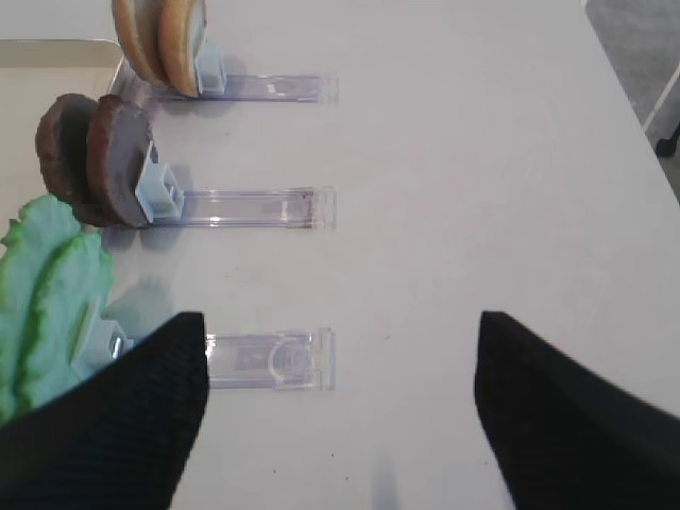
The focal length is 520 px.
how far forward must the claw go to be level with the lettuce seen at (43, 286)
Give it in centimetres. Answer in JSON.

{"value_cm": 9.8}

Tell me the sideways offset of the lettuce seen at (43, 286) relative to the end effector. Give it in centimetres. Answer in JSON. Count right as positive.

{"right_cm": -12.8}

